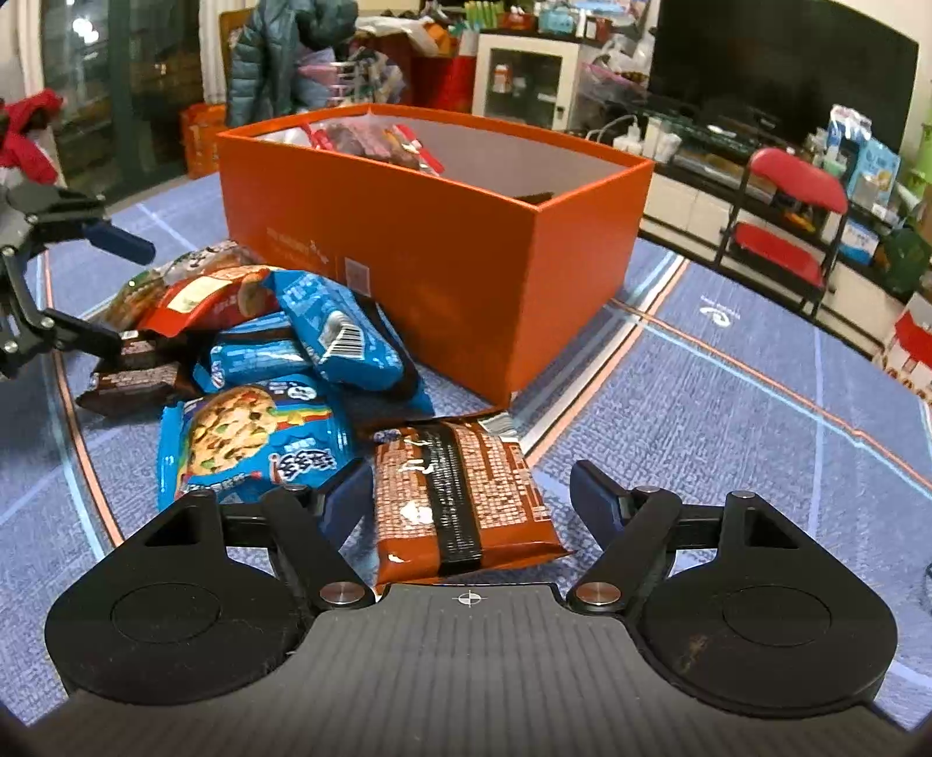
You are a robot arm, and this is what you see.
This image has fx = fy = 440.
- Which direction, left or right, is a sideways-moving arm going if it passes over the brown wafer pack at (459,495) before the blue cookie pack at (250,437)?
- left
- Suppose a half-photo thumbnail must exclude the blue cookie pack at (250,437). Which half, left or right, should it show?
- right
